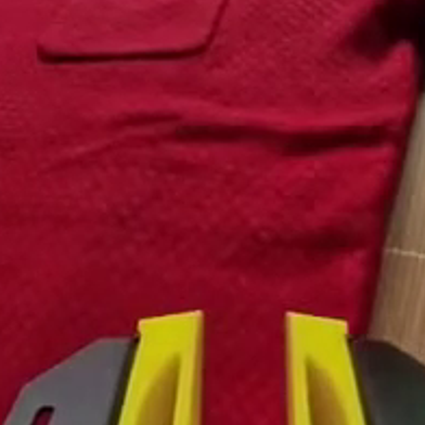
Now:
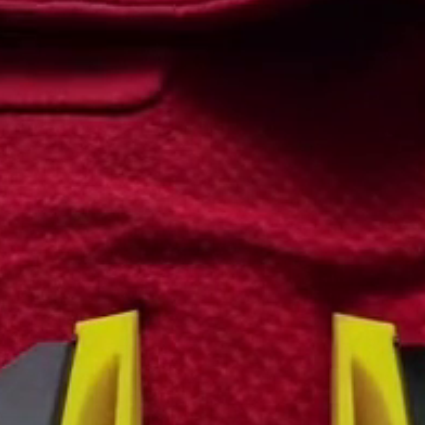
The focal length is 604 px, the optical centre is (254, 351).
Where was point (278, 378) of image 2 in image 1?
[274, 209]
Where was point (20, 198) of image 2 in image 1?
[113, 114]
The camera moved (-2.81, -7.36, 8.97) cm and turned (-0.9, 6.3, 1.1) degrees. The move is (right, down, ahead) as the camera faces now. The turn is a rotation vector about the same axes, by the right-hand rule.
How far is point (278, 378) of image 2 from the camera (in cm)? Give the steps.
Match in image 1: (274, 209)
Lens distortion: small
Without the rotation = (274, 209) rotated by (0.9, -6.3, -1.1) degrees = (205, 199)
Parallax in y = 199 − 378 = -179 px
Pixels from centre = 199 − 351 = -152 px
Depth = (focal length × move down − pixels from centre × move ahead) / parallax = (604 × (-7.36) − (-152) × 8.97) / (-179) = (-4445.44 − (-1363.44)) / (-179) = -3082 / (-179) = 17.2 cm
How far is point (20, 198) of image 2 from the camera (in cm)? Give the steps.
Match in image 1: (113, 114)
Lens distortion: too large to triangulate
Depth by eye ≈ 19.4 cm
